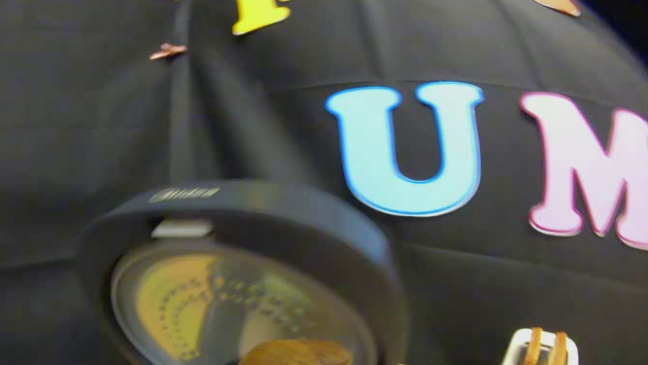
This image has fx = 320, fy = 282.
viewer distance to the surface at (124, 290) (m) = 0.17
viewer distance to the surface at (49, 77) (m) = 0.60
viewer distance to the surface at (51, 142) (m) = 0.62
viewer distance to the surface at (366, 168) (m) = 0.69
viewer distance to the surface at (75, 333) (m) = 0.61
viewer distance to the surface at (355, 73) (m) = 0.68
